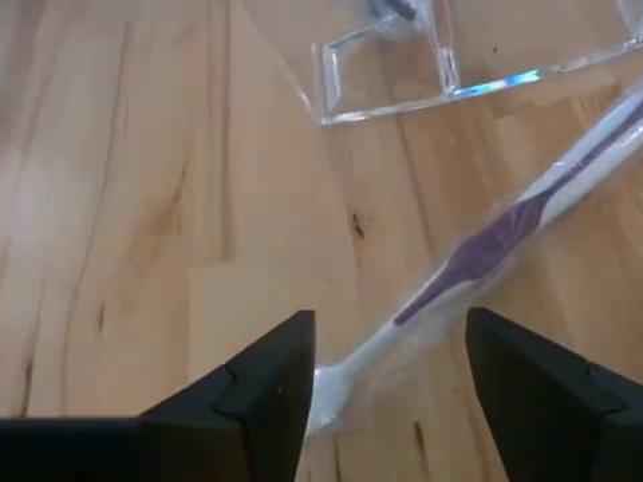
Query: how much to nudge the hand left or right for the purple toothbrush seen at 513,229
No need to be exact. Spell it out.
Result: four centimetres to the right
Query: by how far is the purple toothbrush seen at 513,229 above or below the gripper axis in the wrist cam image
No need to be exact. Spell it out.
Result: one centimetre up
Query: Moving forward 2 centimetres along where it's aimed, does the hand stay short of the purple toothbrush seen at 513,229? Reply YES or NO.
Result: YES
